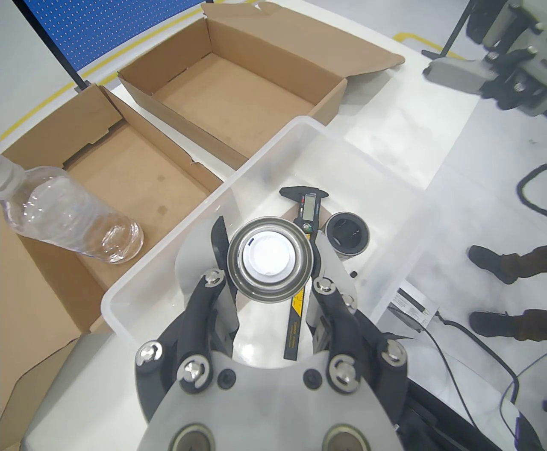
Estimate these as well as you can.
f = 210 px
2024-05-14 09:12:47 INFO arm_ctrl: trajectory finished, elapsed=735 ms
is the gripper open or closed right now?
Partly closed, around a round can
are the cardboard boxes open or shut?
Both cardboard boxes are open.
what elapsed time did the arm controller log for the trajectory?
735 ms
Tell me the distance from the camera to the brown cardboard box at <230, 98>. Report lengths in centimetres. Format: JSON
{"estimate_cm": 38.5}
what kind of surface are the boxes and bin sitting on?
They're on a white tabletop.
